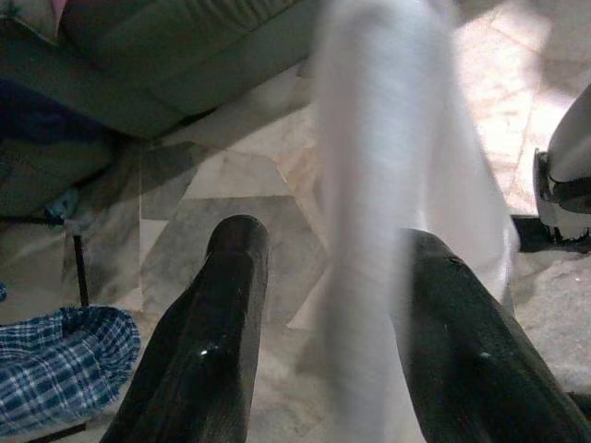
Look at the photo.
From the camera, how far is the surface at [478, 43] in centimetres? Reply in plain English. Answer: It's 81.0 cm away.
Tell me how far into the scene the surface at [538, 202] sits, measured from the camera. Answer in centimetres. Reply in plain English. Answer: I'd estimate 43.7 cm.
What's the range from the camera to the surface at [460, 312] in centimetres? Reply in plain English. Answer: Looks like 6.4 cm.
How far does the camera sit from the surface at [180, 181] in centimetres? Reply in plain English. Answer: About 99.4 cm from the camera.
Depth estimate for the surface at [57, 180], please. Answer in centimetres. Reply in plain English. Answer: The surface at [57, 180] sits about 101.5 cm away.
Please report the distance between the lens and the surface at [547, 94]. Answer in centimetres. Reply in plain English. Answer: 72.3 cm.
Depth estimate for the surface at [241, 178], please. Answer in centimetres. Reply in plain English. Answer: I'd estimate 92.7 cm.
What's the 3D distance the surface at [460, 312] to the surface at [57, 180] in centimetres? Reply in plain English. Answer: Around 117.5 cm, point to point.
